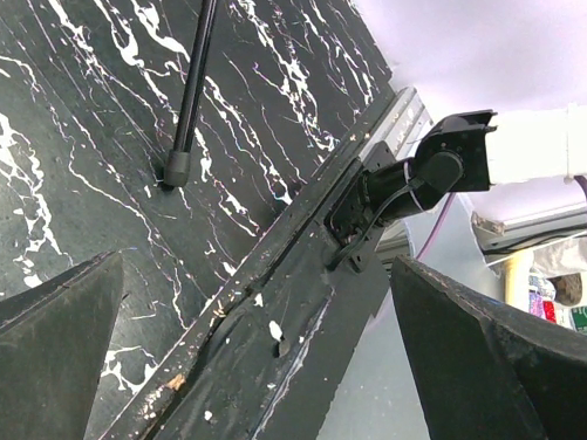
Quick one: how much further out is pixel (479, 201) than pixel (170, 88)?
448 millimetres behind.
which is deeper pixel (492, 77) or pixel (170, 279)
Pixel (492, 77), it's more distant.
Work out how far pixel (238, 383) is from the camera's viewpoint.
It's 334 millimetres away.
